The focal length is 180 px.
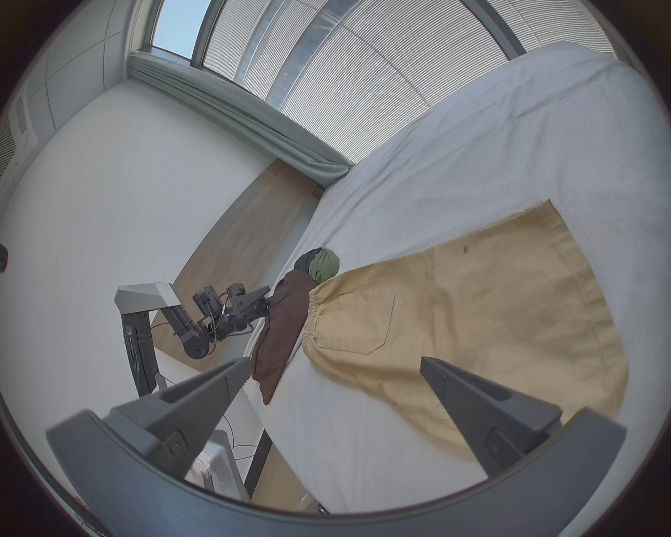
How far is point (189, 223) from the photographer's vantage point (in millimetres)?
860

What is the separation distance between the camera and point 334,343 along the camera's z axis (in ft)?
0.98

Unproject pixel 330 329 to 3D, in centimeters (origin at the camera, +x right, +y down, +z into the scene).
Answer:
(-0.8, 11.3, 33.0)

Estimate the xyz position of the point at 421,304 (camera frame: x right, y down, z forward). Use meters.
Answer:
(0.127, 0.051, 0.248)

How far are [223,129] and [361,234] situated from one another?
1.53 meters

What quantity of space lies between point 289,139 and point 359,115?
500 millimetres

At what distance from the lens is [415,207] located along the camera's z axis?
1.254ft

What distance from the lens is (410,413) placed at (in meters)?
0.16

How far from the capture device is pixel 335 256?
573 mm

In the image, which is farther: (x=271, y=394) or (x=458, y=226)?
(x=271, y=394)

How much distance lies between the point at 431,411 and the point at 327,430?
190mm

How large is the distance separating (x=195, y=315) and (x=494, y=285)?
1.08 metres

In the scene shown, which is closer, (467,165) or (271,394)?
(467,165)

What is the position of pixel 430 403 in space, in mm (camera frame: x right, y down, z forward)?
(102, 143, 152)

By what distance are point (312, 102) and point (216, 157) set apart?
0.77m

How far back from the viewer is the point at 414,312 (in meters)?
0.25

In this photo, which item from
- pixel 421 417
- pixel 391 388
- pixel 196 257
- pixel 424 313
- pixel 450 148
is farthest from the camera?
pixel 196 257

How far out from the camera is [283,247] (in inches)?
44.70

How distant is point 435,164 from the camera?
0.40 meters

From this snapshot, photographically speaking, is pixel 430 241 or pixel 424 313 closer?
pixel 424 313

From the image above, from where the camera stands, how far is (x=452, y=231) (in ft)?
0.87

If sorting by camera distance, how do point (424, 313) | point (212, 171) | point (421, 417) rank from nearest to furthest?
point (421, 417) < point (424, 313) < point (212, 171)

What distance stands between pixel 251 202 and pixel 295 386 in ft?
3.60
